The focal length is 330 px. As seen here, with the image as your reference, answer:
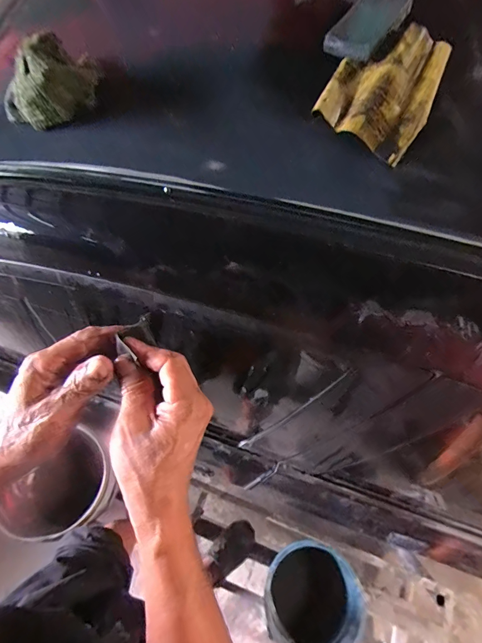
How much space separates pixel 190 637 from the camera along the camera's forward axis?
0.230m

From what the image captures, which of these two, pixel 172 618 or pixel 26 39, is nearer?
pixel 172 618

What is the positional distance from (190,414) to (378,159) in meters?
0.279

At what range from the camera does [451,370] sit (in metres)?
0.309

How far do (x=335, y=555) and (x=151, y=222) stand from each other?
103.3 centimetres

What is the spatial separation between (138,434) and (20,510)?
121.1cm

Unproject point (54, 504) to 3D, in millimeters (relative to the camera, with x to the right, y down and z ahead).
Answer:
(-639, 625, 1145)

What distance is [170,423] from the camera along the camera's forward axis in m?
0.248

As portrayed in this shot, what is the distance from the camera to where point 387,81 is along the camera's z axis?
31.3cm

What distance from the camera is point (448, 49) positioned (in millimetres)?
322

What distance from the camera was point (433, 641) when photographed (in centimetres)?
100.7

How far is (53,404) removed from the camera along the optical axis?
26.1 cm

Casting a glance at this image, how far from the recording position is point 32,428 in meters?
0.259

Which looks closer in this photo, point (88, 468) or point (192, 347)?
point (192, 347)

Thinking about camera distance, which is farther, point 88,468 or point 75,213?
point 88,468

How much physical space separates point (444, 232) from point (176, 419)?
0.276m

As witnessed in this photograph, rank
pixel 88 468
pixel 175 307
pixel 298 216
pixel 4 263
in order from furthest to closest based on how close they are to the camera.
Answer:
pixel 88 468, pixel 4 263, pixel 175 307, pixel 298 216

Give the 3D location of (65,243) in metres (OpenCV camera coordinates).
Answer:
(-0.213, -0.095, 0.407)

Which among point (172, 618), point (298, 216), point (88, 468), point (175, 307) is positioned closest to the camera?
point (172, 618)

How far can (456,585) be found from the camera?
138.7 cm

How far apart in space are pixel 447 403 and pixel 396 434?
3.75 inches

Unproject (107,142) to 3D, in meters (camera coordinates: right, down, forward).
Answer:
(-0.168, -0.224, 0.421)

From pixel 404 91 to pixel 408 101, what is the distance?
11 millimetres
